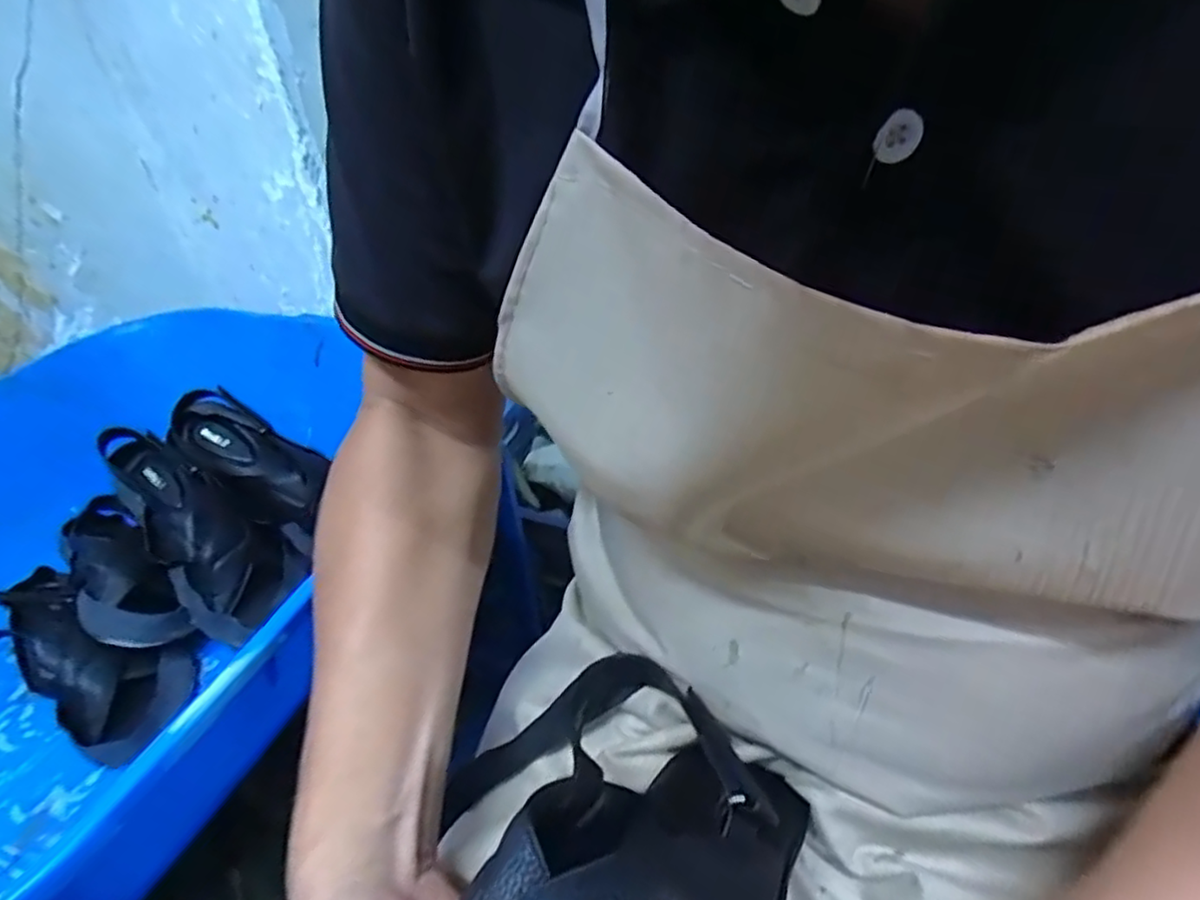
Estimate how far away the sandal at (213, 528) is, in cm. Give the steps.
Edge pixels: (98, 437), (284, 600)
Actual size ≈ 22.2 cm
Apparent size = sqrt((284 - 98)^2 + (600 - 437)^2) = 247 px
Focal length ≈ 670 px
Depth = focal length * actual size / apparent size = 670 * 22.2 / 247 = 60.2 cm
